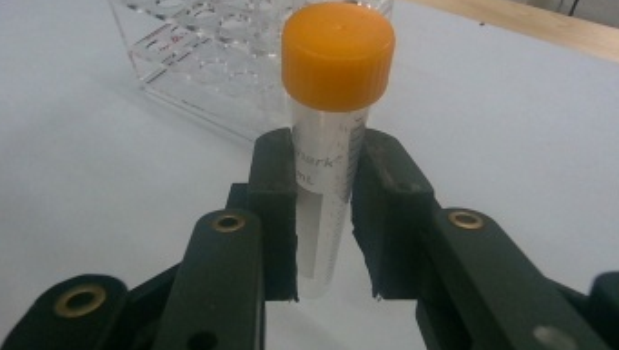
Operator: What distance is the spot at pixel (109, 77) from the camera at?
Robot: The distance from the camera to the spot at pixel (109, 77) is 0.292 meters.
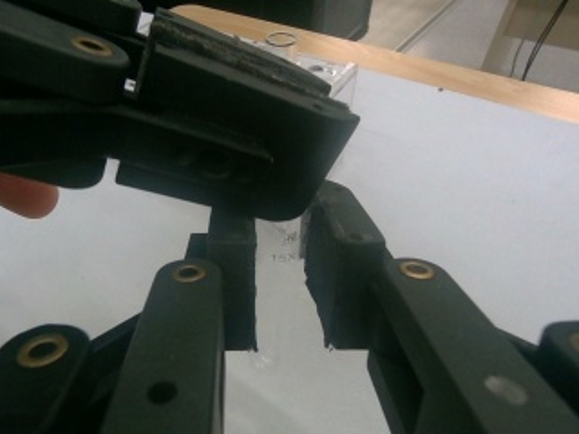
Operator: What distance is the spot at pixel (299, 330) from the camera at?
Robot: The distance from the camera to the spot at pixel (299, 330) is 0.196 meters.
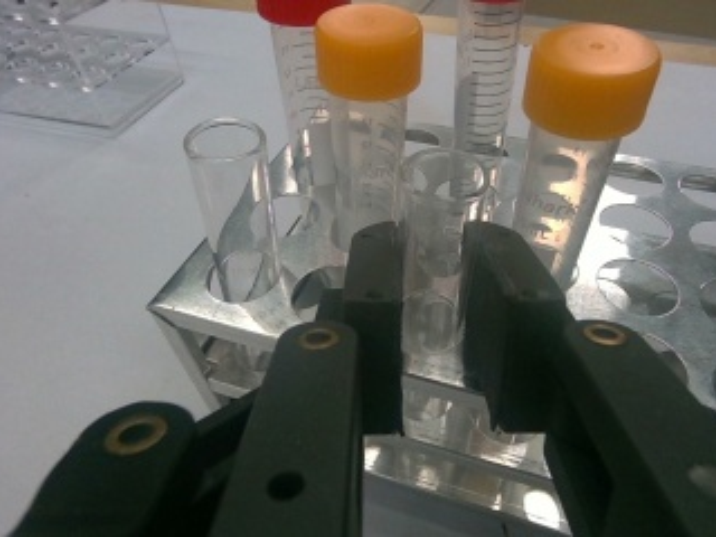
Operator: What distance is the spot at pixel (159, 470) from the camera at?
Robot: The distance from the camera to the spot at pixel (159, 470) is 0.054 meters.
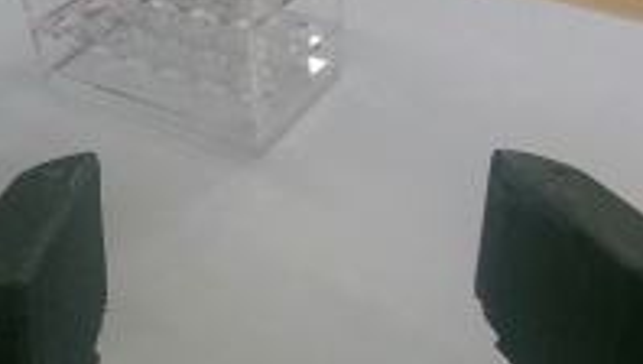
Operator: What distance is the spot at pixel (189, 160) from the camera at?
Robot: The distance from the camera to the spot at pixel (189, 160) is 0.344 meters.
